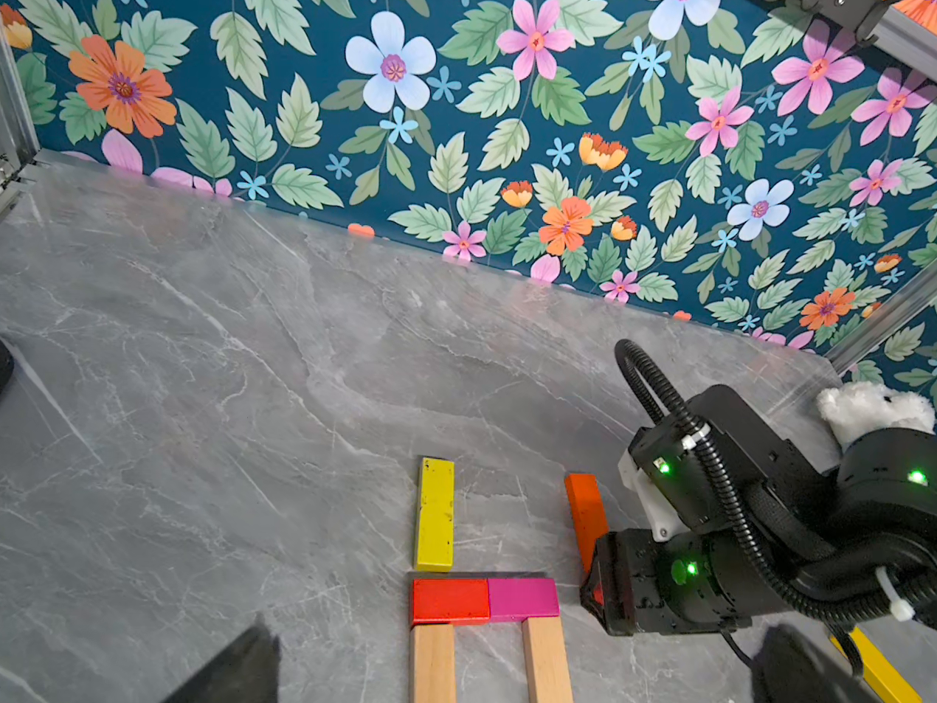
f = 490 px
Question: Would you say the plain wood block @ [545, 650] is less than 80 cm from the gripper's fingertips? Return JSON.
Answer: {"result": true}

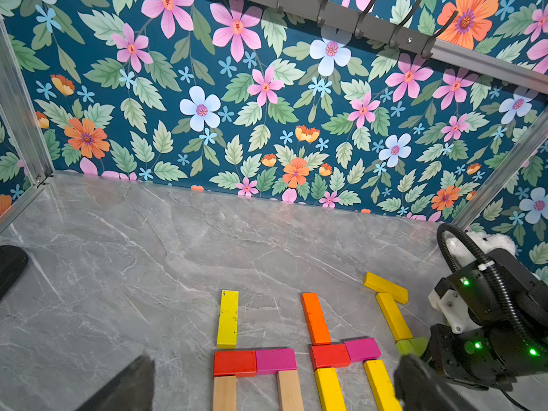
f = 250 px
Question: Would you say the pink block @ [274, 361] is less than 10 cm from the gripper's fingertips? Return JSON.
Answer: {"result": false}

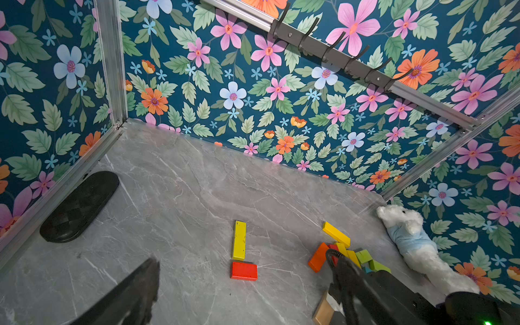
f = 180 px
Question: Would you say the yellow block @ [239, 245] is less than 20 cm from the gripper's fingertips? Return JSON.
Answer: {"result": false}

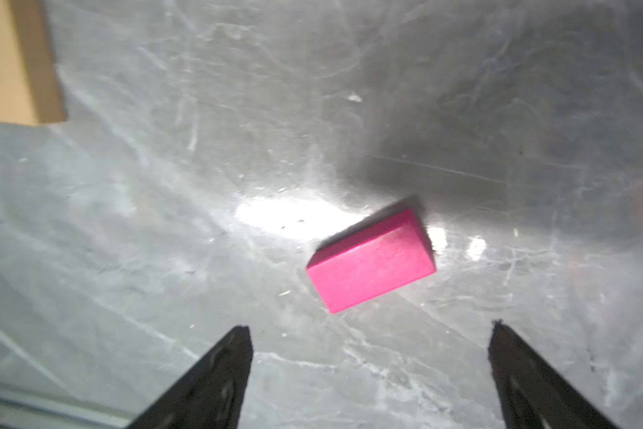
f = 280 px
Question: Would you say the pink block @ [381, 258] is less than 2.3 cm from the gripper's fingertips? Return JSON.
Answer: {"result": false}

